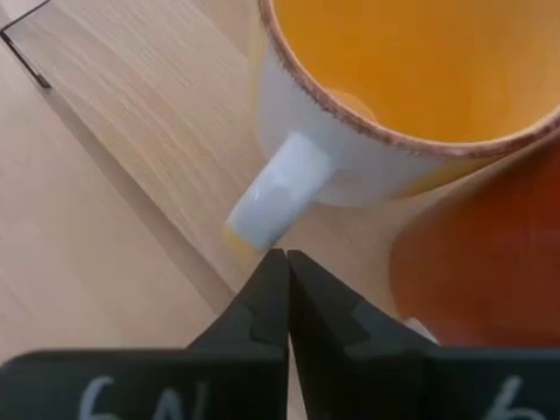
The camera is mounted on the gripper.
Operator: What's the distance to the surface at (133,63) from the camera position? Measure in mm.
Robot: 190 mm.
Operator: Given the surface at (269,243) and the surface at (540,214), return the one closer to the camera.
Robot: The surface at (540,214).
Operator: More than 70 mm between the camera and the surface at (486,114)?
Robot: Yes.
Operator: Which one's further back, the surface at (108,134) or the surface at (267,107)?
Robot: The surface at (108,134).
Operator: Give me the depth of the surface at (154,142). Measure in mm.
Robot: 182 mm.
